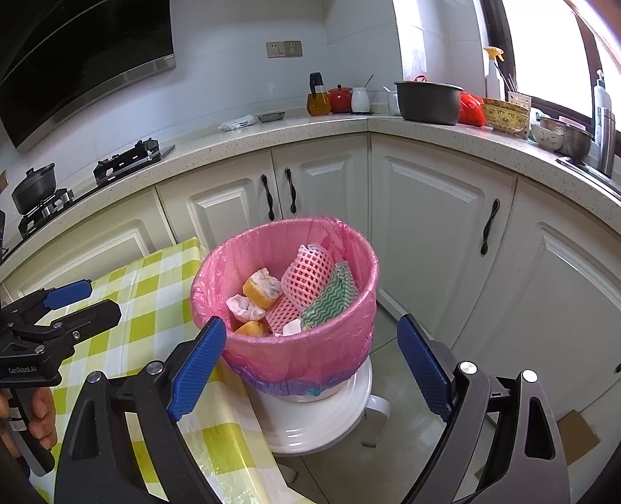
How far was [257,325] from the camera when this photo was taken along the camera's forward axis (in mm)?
356

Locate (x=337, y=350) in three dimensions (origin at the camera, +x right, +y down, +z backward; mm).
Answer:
(26, 99, -237)

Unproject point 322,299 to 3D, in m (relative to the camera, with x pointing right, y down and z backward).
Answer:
(0.015, 0.062, -0.340)

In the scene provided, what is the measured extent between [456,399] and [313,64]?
4.338 ft

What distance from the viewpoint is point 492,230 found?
15.31 inches

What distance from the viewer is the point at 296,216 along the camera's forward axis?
0.678 metres

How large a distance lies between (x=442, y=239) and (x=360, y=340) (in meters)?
0.419

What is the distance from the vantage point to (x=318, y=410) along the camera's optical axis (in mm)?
329

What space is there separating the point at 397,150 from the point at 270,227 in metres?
0.415

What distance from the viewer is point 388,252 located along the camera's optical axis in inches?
30.92

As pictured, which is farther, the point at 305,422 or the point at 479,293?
the point at 479,293

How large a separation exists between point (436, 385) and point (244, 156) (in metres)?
0.575

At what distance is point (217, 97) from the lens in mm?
838

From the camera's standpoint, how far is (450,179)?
1.478ft

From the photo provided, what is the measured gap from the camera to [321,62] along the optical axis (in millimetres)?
920

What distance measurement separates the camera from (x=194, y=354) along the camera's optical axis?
82 mm

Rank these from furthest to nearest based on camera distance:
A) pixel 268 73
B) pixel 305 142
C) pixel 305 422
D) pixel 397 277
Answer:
1. pixel 268 73
2. pixel 397 277
3. pixel 305 142
4. pixel 305 422

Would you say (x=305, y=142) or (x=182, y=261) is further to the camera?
(x=305, y=142)

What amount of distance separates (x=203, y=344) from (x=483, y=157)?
0.484 m

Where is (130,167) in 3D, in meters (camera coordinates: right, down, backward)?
(-0.551, -0.270, -0.534)

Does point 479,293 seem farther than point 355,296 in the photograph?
Yes

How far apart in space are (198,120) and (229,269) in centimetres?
88.1

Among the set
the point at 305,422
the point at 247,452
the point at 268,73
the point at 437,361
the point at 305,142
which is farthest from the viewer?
the point at 268,73
